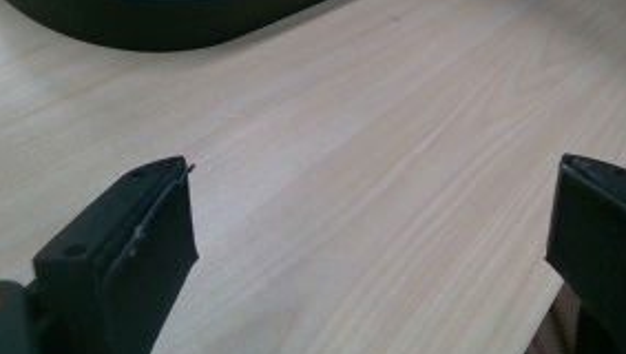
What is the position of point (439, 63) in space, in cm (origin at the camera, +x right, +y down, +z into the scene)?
(7.1, -6.4, 26.4)

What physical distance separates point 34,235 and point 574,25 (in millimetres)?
348

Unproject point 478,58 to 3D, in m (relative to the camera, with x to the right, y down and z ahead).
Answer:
(0.098, -0.070, 0.277)

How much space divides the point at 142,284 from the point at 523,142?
0.218 metres

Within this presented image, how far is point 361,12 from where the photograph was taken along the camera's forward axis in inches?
10.66

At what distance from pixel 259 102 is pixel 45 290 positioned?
0.156m

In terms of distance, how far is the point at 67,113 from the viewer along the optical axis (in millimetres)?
187

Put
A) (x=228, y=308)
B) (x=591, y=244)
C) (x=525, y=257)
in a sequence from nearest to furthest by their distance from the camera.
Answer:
(x=591, y=244) < (x=228, y=308) < (x=525, y=257)

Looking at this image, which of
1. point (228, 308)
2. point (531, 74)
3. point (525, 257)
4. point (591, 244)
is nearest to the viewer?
point (591, 244)

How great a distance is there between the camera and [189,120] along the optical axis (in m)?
0.200

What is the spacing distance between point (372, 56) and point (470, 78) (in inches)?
2.27

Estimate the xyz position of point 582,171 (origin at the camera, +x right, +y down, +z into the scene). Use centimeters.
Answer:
(4.9, -0.1, 8.5)

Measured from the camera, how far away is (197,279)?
16.5 cm

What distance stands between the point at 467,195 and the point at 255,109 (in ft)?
0.338

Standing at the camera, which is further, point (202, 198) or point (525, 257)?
point (525, 257)

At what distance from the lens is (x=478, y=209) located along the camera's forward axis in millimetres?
214

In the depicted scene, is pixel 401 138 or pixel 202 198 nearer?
pixel 202 198

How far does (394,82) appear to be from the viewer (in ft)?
0.805

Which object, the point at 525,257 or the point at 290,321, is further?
the point at 525,257

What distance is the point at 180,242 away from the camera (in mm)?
96

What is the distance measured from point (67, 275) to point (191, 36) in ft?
0.550

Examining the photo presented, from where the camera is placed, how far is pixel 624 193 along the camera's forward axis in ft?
0.251

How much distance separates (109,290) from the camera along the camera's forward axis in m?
0.069
